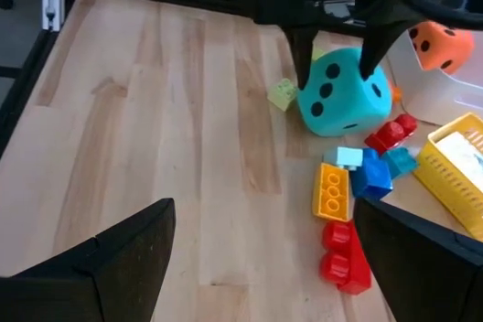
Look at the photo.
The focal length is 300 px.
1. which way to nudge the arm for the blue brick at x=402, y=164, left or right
right
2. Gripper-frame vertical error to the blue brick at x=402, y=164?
down: 3 inches
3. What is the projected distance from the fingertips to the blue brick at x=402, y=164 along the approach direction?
9 inches
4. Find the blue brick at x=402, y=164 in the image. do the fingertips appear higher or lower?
lower
